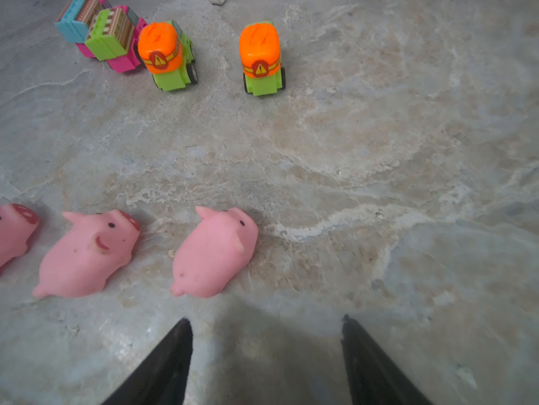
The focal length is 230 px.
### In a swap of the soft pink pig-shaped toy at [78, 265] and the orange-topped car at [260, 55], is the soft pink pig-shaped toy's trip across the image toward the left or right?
right

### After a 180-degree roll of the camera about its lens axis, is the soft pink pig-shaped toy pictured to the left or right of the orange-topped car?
right

